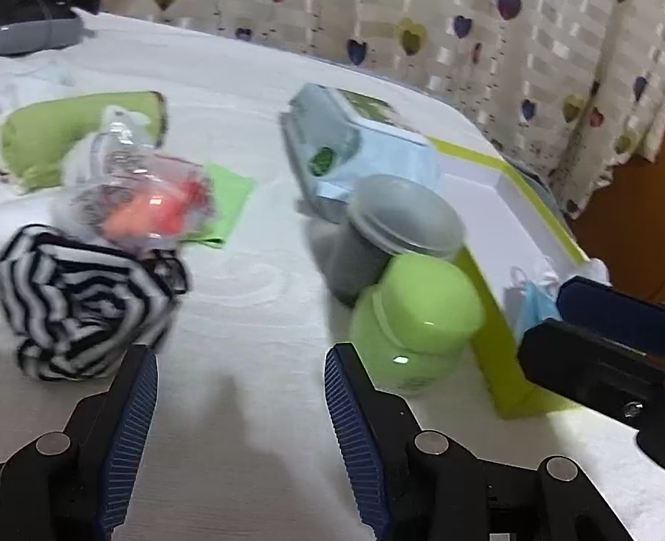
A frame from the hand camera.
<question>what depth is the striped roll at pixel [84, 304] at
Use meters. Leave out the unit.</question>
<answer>0.161</answer>
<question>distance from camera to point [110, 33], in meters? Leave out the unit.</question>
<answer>0.467</answer>
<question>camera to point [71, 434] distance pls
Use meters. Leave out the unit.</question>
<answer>0.075</answer>
